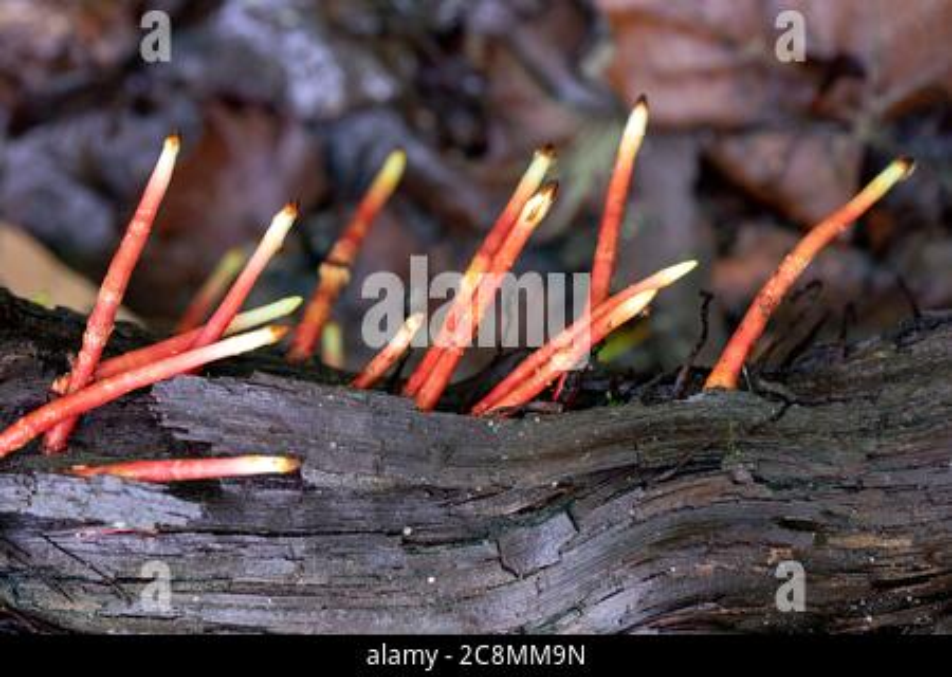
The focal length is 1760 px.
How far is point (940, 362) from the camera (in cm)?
32.5
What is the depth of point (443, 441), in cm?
31.7
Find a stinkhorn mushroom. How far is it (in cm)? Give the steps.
Position in the image: (115, 286)
Edges: (51, 451), (174, 134)
Size in pixels = √((174 − 51)² + (451 − 134)²) = 340 px
True size ≈ 6.0 cm
Depth = focal length × true size ÷ size in pixels = 1760 × 6.0 ÷ 340 = 31.1 cm
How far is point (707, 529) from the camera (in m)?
0.312
